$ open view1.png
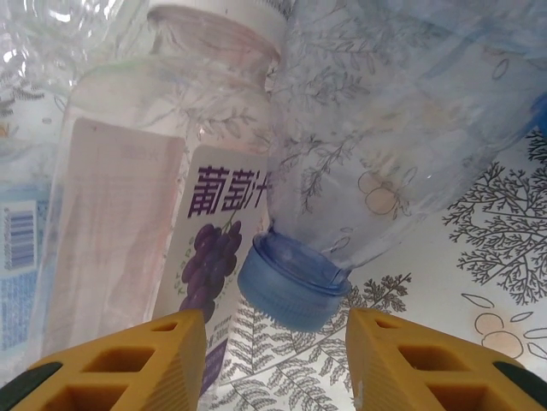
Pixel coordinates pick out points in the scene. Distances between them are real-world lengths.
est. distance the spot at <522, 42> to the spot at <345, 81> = 0.054 m
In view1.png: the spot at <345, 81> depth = 0.122 m
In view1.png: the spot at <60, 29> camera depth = 0.175 m
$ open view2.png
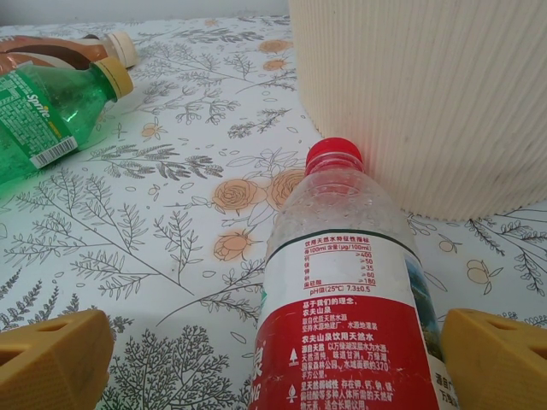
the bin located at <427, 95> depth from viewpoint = 0.136 m
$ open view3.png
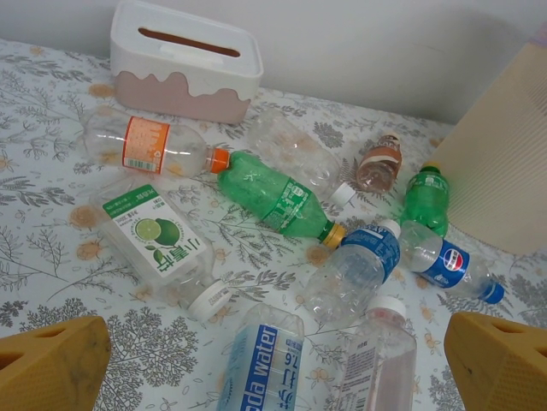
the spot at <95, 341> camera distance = 0.088 m
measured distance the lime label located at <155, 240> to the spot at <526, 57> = 0.524 m
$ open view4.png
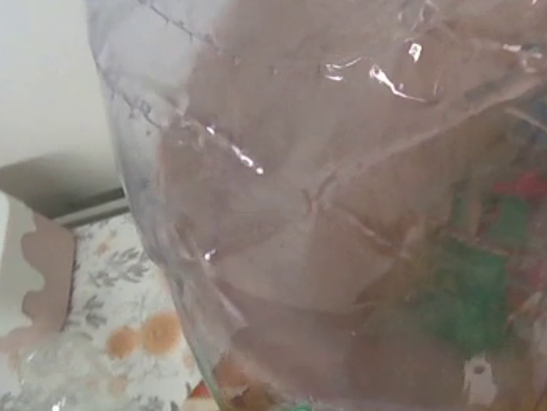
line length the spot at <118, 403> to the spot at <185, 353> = 0.072 m
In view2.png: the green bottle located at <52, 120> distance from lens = 0.225 m
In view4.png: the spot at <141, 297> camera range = 0.577 m
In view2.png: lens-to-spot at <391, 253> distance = 0.105 m
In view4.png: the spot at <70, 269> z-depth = 0.618 m
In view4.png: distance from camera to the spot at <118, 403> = 0.542 m
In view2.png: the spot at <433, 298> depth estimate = 0.163 m
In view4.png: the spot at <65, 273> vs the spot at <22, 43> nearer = The spot at <22, 43>
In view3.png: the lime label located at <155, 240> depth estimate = 0.309 m
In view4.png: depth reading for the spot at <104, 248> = 0.622 m
